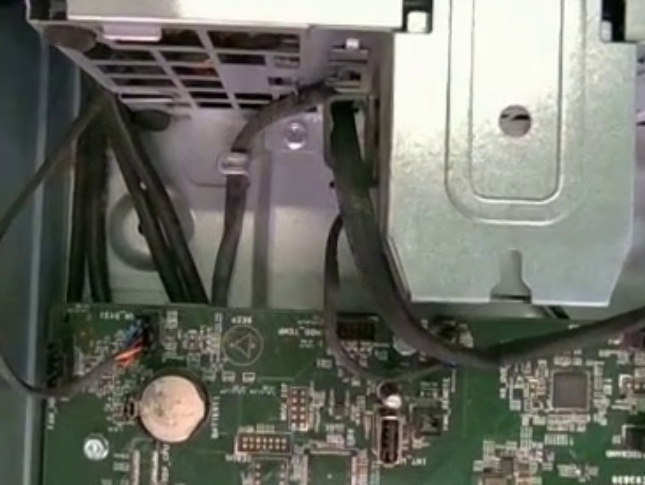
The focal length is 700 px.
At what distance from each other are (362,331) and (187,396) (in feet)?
0.187

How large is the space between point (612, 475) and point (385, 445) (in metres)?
0.075

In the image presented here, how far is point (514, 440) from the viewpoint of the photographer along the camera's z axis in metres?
0.219

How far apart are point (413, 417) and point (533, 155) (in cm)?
10.9

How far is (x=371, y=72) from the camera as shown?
15.6 centimetres

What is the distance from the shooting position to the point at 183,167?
0.236 m

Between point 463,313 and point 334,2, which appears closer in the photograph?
point 334,2

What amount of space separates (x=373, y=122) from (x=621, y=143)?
0.051 metres

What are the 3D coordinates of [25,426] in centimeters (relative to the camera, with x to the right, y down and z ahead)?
(-8.9, 5.5, 20.6)

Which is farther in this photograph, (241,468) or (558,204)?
(241,468)

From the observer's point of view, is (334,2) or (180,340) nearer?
(334,2)

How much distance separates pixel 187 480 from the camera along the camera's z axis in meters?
0.216

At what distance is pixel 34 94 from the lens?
202 millimetres

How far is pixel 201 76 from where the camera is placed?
0.185 metres

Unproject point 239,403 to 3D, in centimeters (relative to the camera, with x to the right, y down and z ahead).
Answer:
(-2.6, 5.0, 21.7)

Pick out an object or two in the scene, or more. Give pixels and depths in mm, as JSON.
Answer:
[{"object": "folded sheet-metal cage", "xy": [505, 129], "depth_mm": 138}, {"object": "green motherboard", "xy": [102, 408], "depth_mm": 215}, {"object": "round silver coin battery", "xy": [173, 405], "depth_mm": 210}]

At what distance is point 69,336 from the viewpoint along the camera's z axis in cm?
21.4

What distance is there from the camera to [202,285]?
0.232 metres
